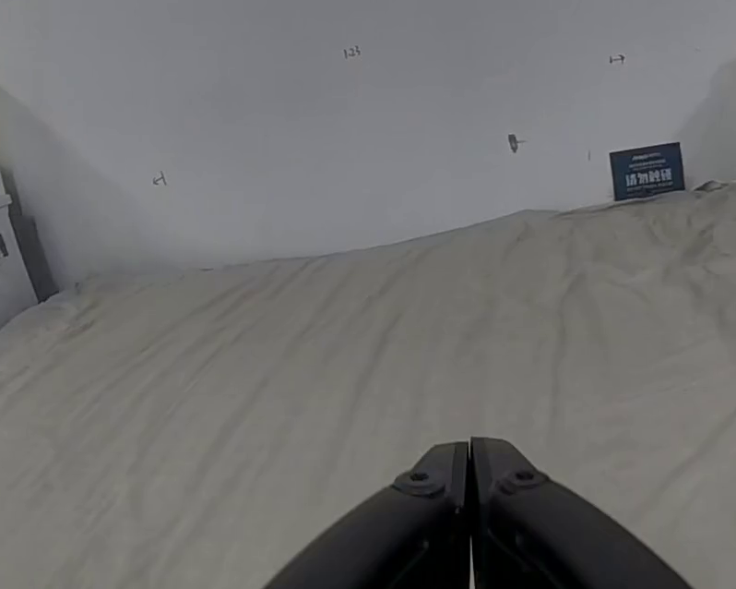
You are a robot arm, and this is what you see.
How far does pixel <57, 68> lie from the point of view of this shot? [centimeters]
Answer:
138.2 centimeters
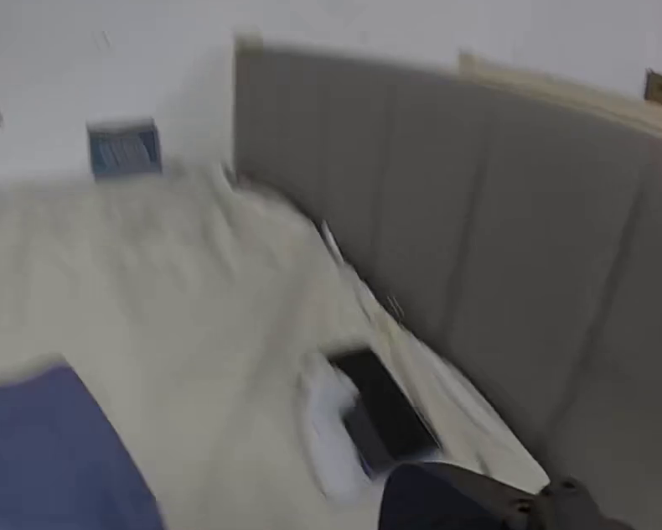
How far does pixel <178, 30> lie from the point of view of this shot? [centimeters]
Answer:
103.5 centimeters
